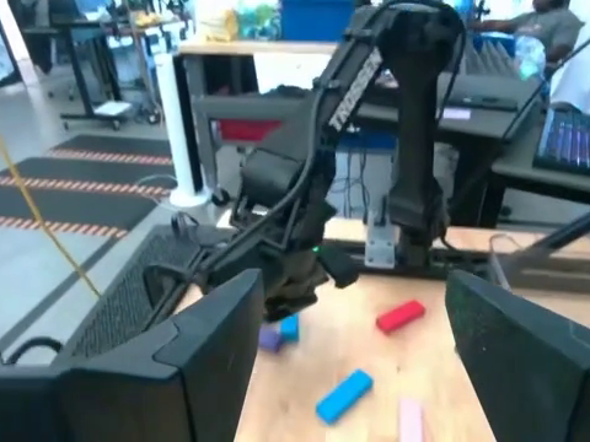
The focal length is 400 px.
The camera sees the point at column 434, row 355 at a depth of 0.5 m.
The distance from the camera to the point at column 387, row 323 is 0.6 m.
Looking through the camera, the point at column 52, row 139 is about 3.7 m away.
